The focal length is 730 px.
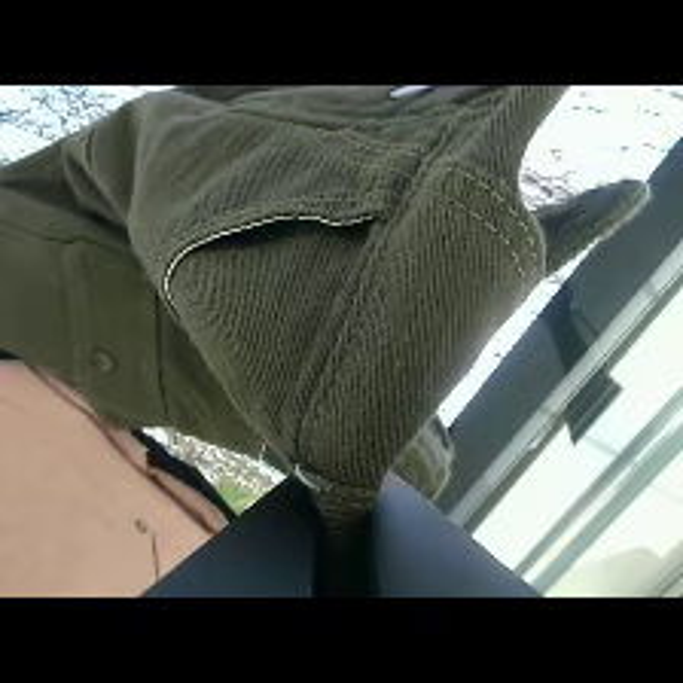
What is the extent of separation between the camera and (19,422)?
55.0cm

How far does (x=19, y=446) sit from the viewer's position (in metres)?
0.557

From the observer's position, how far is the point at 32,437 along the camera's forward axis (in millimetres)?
551

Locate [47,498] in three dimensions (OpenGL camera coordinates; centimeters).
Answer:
(-20.9, -11.2, -56.5)

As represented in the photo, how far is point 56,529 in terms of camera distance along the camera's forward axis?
1.876ft

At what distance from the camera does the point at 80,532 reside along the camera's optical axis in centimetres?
56.5

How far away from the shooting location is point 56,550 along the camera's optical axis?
1.900ft

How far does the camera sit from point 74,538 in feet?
1.868

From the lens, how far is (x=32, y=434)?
55.0 cm

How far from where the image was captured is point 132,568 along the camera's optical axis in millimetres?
563
